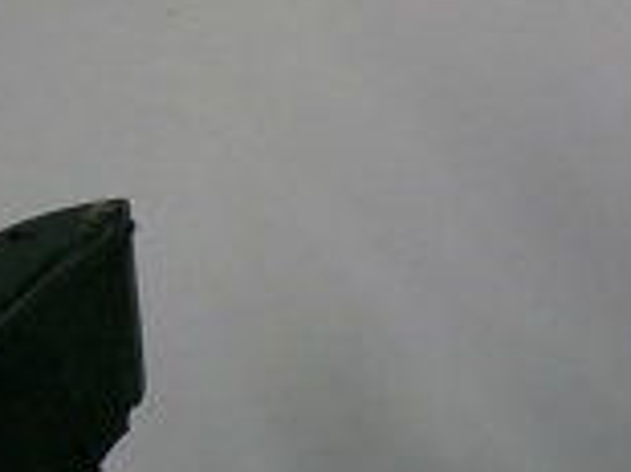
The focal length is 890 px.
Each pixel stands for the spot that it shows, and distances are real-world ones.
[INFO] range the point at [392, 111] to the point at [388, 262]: 4 centimetres
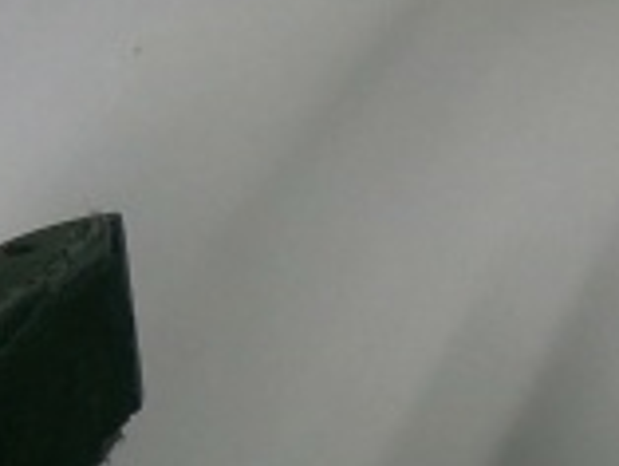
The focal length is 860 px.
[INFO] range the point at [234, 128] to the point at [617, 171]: 8 centimetres
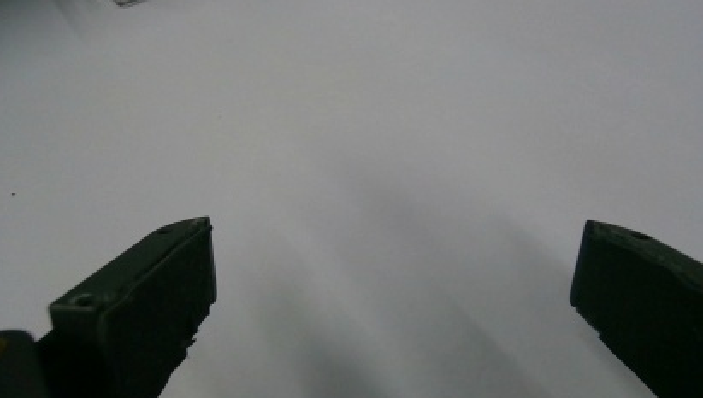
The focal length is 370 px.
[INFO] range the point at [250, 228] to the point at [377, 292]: 6 centimetres
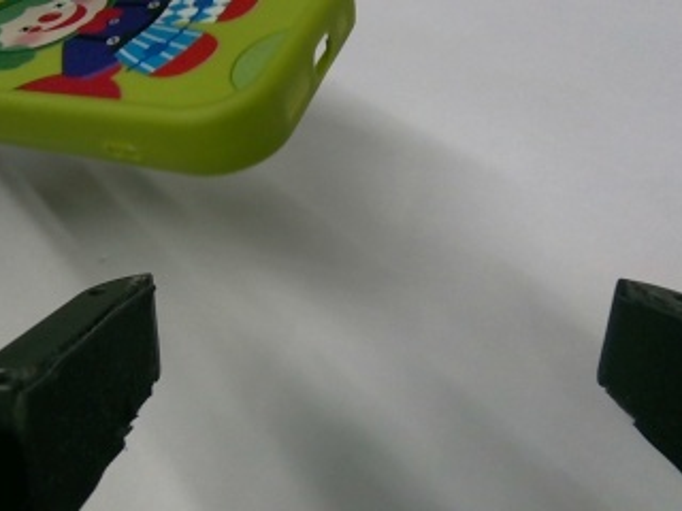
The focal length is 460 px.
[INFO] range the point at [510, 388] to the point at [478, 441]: 2 centimetres
